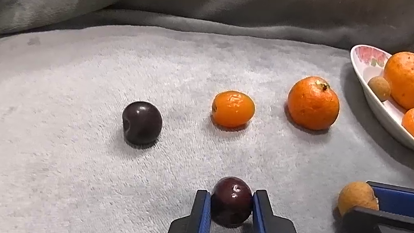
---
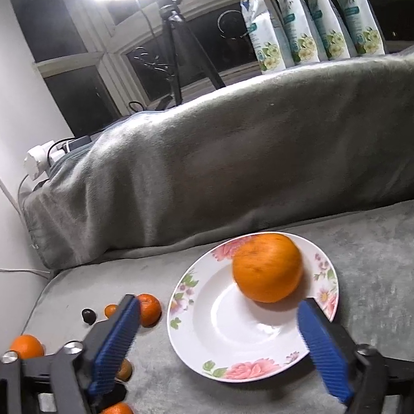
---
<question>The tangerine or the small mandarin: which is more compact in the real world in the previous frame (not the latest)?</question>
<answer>small mandarin</answer>
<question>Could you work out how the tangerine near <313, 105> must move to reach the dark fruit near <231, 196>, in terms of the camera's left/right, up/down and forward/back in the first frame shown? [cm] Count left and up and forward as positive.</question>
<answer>+5.8, -5.0, -5.4</answer>
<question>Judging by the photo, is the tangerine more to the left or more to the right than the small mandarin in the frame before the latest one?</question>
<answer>right</answer>
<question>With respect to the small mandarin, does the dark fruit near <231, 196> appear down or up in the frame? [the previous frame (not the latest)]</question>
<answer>down</answer>
